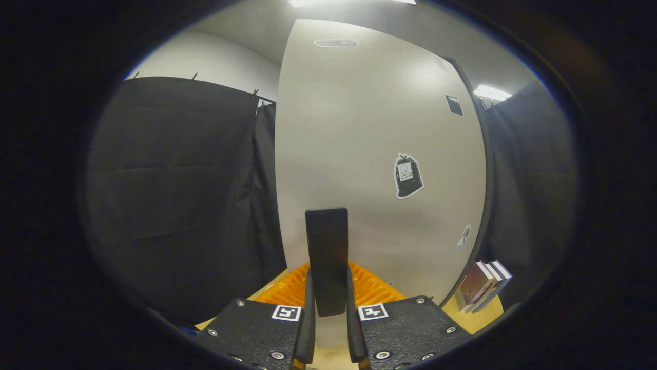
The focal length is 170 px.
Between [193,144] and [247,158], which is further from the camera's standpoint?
[247,158]

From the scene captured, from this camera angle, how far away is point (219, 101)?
853 millimetres

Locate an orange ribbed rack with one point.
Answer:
(374, 288)

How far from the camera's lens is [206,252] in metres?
0.742

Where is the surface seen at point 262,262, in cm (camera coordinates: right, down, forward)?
(-51.1, 59.3, 104.7)

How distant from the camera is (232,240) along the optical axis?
928mm

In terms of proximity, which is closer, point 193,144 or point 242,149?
point 193,144

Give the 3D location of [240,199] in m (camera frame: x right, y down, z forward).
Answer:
(-0.636, 0.059, 1.037)

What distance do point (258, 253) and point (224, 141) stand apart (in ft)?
3.122

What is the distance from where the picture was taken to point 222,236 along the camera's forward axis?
87.5 cm

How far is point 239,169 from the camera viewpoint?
1.066m

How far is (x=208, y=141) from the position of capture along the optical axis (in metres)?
0.828

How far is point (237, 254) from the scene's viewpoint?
0.930 meters

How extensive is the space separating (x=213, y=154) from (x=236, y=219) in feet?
1.723

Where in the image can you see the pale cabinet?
(369,154)

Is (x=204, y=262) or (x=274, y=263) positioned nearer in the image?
(x=204, y=262)

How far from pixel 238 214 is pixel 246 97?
3.722 ft

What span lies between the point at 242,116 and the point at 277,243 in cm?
116.6

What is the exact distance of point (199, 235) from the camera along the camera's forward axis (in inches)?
29.02
